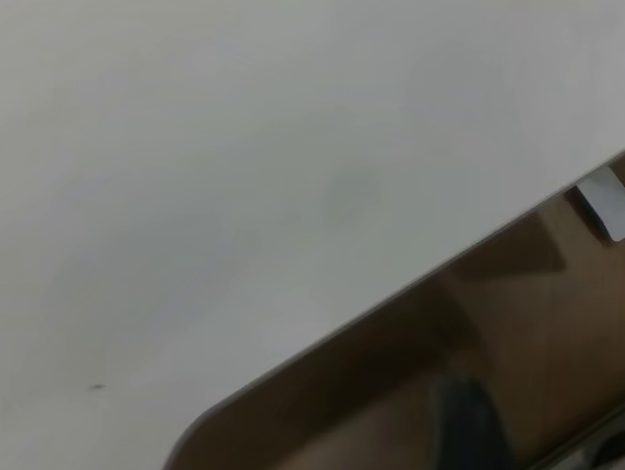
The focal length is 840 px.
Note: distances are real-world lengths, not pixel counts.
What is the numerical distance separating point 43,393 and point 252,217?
0.378 ft

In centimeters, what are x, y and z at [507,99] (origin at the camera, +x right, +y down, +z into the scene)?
(9.1, -6.3, 39.4)

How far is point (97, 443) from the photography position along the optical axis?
345 mm

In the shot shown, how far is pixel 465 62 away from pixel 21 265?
0.733 ft

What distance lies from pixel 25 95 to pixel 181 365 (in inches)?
5.86

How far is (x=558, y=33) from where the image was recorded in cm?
40.4

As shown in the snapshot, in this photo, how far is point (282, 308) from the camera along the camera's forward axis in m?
0.362

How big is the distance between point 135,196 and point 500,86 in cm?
17.6

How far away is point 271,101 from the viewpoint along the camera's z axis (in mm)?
394

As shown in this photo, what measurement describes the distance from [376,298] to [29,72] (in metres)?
0.195

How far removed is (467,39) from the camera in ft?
1.337

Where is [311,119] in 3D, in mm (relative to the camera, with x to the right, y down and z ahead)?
(0, -54, 391)

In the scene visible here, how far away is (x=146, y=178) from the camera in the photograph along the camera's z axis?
15.04 inches

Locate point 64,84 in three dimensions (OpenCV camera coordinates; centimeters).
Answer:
(-11.6, -7.0, 39.7)

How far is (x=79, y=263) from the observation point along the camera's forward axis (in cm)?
36.9

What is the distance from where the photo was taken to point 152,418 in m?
0.348

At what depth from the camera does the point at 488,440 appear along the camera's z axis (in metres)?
0.105

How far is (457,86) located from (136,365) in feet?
0.636
